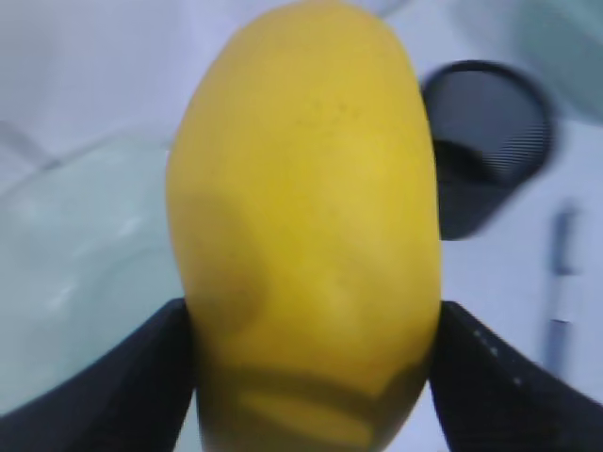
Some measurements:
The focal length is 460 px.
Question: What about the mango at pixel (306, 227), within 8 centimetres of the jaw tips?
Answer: yes

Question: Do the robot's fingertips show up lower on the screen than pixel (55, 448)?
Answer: no

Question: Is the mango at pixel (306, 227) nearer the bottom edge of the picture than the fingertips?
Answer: no

